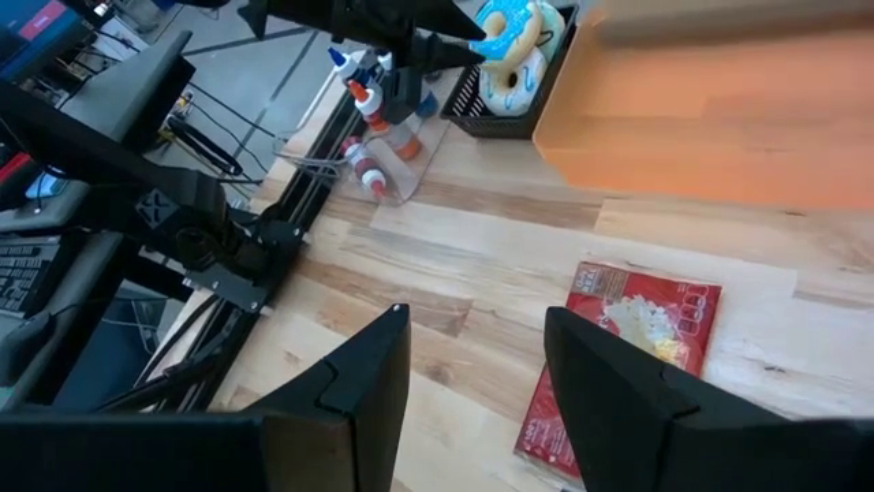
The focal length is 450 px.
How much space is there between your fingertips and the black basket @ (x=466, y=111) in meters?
0.434 m
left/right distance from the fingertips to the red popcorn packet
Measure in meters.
Right by 0.149 m
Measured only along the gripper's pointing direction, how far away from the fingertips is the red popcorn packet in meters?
0.195 m
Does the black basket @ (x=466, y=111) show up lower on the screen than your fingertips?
No
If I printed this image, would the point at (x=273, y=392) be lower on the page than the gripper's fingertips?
Yes
